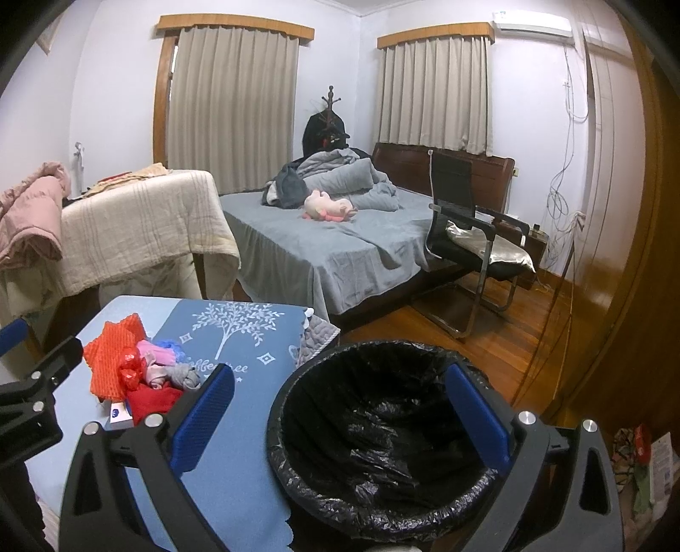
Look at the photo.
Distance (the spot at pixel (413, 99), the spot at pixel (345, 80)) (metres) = 1.09
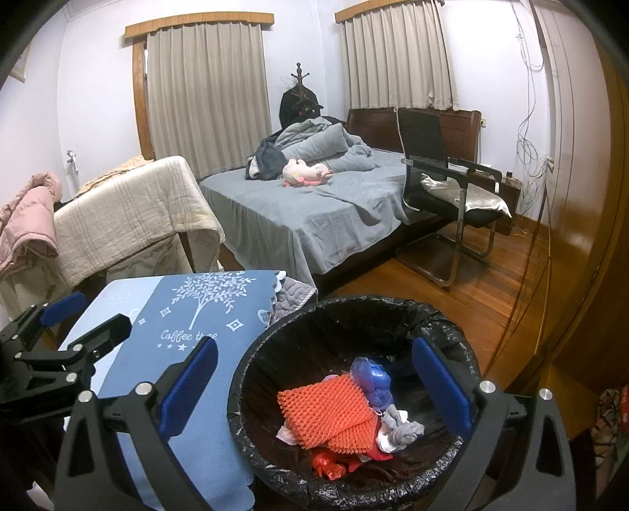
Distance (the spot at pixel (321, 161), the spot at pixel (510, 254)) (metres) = 1.64
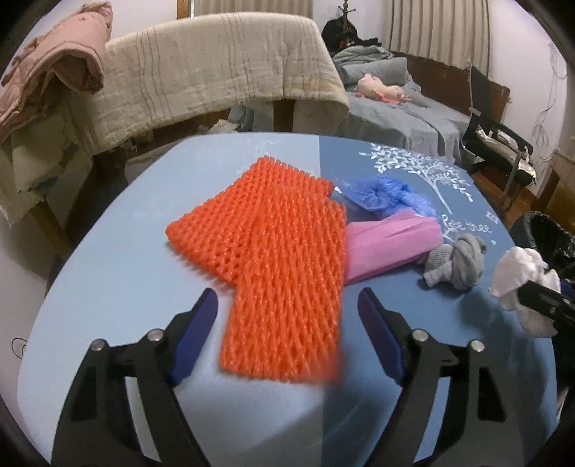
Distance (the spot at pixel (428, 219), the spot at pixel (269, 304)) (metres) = 0.14
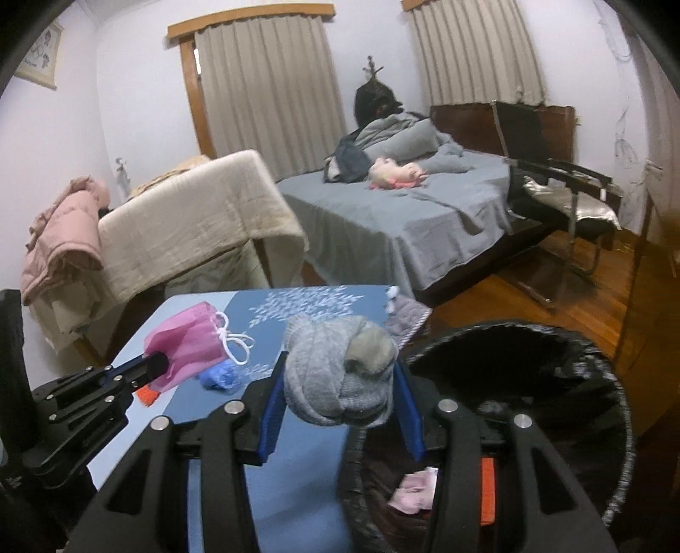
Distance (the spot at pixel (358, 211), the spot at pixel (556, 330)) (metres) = 0.89
